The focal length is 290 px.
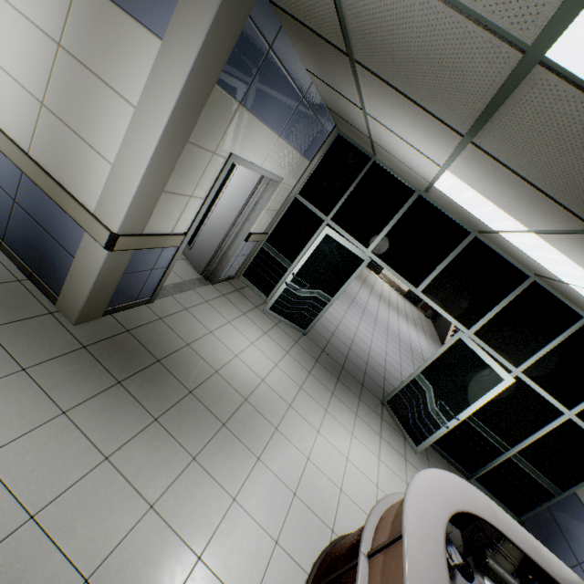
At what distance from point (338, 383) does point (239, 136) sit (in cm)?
414

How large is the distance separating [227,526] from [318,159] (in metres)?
5.12

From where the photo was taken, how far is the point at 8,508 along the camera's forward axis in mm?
1749

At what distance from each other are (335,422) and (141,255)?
341 centimetres

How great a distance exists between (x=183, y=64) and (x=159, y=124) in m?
0.44

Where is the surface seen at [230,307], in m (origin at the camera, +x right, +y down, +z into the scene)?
(-1.05, 0.26, 4.98)

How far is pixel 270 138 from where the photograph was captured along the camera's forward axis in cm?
349

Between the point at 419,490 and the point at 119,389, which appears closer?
the point at 419,490

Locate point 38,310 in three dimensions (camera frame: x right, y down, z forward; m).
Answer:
(-2.46, 0.18, 2.84)

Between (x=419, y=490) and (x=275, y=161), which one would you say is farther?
(x=275, y=161)

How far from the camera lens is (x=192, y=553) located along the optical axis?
6.91ft

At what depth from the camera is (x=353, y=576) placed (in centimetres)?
203

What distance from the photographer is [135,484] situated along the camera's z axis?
7.30ft

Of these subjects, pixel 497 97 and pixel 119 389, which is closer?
pixel 497 97

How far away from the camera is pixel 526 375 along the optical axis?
15.5ft

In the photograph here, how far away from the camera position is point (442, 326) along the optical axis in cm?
1522

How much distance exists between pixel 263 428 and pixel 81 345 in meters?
2.08

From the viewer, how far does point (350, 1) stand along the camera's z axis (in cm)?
148

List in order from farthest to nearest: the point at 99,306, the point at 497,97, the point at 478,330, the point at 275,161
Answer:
the point at 478,330 > the point at 275,161 > the point at 99,306 > the point at 497,97

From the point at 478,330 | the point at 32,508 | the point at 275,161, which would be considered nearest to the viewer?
the point at 32,508

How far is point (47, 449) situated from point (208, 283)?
3327 millimetres

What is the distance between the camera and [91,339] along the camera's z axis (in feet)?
9.64

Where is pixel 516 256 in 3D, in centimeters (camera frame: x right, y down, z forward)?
(317, -49, 411)
